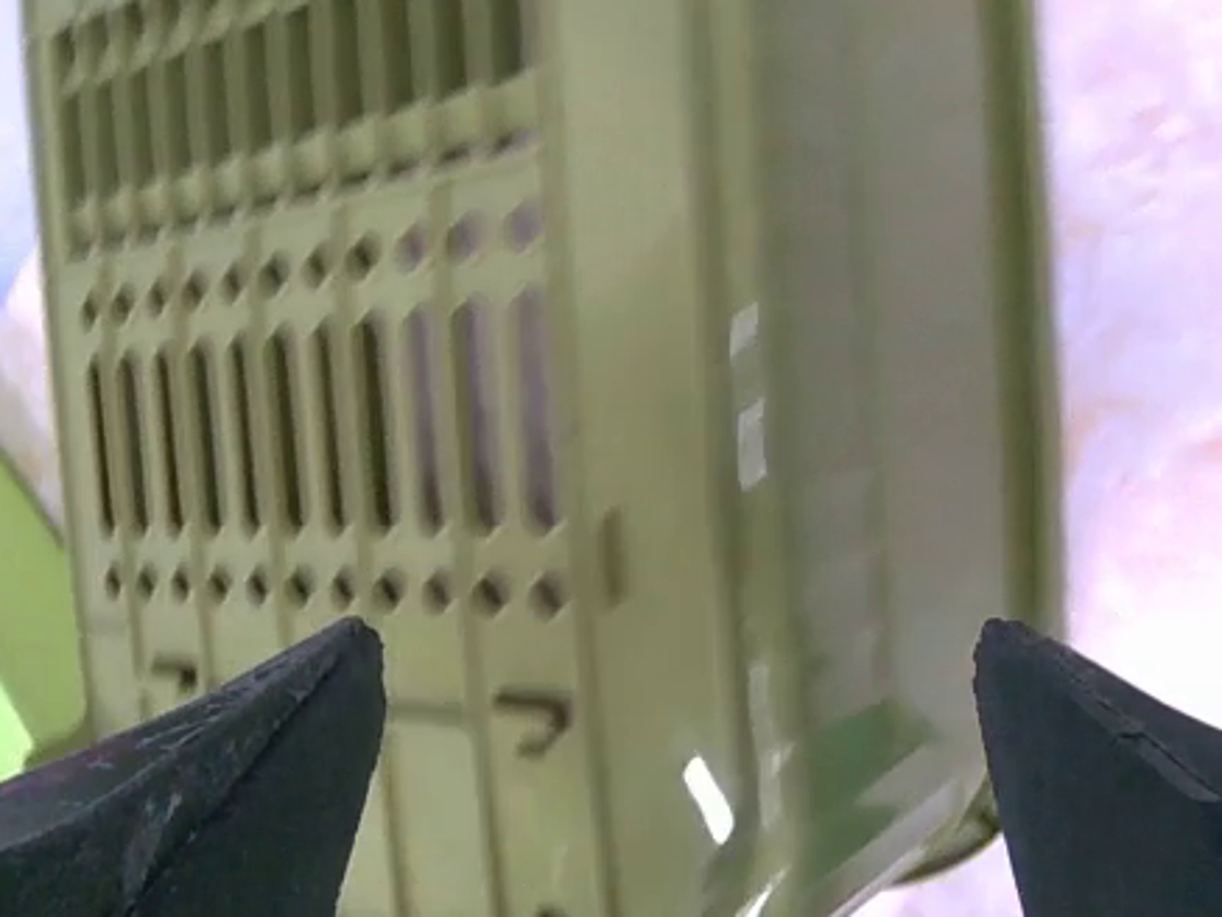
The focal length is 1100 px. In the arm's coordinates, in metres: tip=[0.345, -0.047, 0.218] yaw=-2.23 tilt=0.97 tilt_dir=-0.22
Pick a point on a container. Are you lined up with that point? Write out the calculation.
Container: pixel (541, 188)
Going straight down, the gripper lands at: (1046, 544)
Gap right in the picture ≈ -0.068 m
Gap up in the picture ≈ 0.079 m
Picture right, in the arm's axes = (cos(yaw), sin(yaw)) = (cos(-2.23), sin(-2.23)) = (-0.612, -0.790)
Picture up, in the arm's axes = (-sin(yaw), cos(yaw)) = (0.790, -0.612)
Move = gap right * picture right + gap up * picture up = -0.068 * (-0.612, -0.790) + 0.079 * (0.790, -0.612) = (0.104, 0.005) m
New position = tip + move = (0.345, -0.047) + (0.104, 0.005) = (0.449, -0.042) m
Length of the move = sqrt(0.104^2 + 0.005^2) = 0.104 m
Lined up (within 0.02 m)? 0.104 >= 0.02, so no
